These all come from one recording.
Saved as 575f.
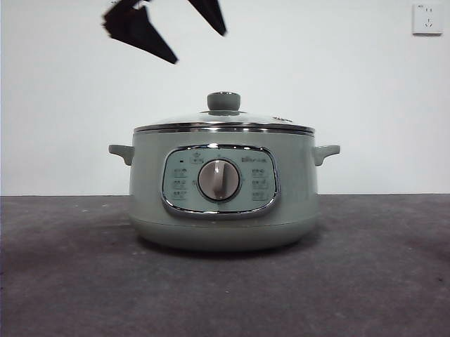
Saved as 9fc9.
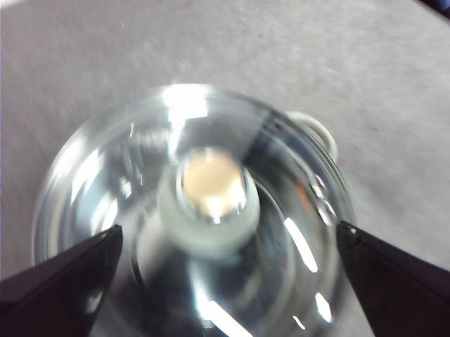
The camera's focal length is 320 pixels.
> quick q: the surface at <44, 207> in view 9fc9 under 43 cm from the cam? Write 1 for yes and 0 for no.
1
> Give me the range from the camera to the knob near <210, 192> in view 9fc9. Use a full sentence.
Seen from the camera, the knob near <210, 192> in view 9fc9 lies at a depth of 20.2 cm.
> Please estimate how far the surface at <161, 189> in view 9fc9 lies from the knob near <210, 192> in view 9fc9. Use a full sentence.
The segment joining the surface at <161, 189> in view 9fc9 and the knob near <210, 192> in view 9fc9 has a length of 3.9 cm.
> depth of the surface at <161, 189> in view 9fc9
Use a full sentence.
The camera's distance to the surface at <161, 189> in view 9fc9 comes out to 22.1 cm.
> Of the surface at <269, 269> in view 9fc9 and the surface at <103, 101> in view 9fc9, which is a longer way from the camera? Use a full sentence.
Between the surface at <269, 269> in view 9fc9 and the surface at <103, 101> in view 9fc9, the object deeper in the scene is the surface at <103, 101> in view 9fc9.
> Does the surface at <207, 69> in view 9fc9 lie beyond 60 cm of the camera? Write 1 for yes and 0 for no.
0
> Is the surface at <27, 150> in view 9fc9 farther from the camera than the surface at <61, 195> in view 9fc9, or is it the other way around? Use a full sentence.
In terms of distance to the camera, between the surface at <27, 150> in view 9fc9 and the surface at <61, 195> in view 9fc9 the larger belongs to the surface at <27, 150> in view 9fc9.
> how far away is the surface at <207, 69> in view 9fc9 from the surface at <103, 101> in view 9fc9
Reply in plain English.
Straight-line distance, the surface at <103, 101> in view 9fc9 to the surface at <207, 69> in view 9fc9: 16.2 cm.
